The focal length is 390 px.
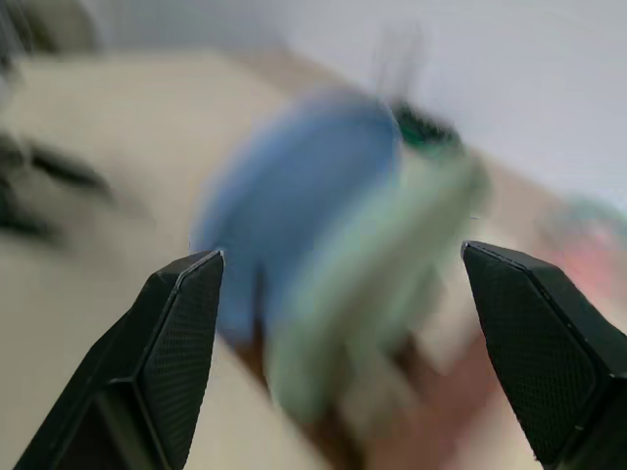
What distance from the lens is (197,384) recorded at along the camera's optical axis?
0.263ft

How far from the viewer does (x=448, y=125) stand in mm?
693

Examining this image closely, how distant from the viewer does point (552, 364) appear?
6.6 cm

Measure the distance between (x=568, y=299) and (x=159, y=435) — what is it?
0.074 m

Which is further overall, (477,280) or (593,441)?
(477,280)

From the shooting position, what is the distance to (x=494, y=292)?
87mm

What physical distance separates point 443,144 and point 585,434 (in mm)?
662

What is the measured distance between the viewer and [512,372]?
0.078m

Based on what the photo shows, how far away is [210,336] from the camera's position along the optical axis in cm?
9.0

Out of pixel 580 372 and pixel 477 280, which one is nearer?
pixel 580 372

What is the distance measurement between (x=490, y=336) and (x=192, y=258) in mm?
73

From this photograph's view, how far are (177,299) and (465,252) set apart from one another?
7.3 cm

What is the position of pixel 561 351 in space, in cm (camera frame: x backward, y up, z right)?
(-6.4, -2.0, 4.3)

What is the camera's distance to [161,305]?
0.222ft

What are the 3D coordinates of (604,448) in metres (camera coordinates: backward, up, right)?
(-0.059, -0.033, 0.046)

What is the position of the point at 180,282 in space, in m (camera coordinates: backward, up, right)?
(-0.074, -0.009, -0.024)

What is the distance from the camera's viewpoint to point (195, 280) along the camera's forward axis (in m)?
0.079

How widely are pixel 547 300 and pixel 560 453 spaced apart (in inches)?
1.01

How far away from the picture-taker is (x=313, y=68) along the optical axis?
84.7 centimetres

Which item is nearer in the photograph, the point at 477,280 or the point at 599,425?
the point at 599,425

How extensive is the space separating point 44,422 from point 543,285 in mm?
85
